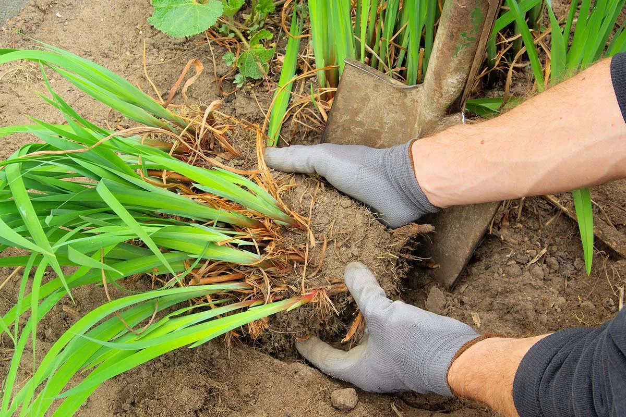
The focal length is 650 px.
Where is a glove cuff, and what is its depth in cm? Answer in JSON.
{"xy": [407, 178], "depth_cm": 72.3}
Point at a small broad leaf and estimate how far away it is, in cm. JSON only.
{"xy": [254, 61], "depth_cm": 83.2}
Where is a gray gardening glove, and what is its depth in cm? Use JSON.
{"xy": [392, 343], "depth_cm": 70.0}
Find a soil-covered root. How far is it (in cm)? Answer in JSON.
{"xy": [330, 260], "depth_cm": 73.3}
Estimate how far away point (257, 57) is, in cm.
83.2
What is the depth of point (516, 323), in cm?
76.0
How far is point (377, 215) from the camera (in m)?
0.764
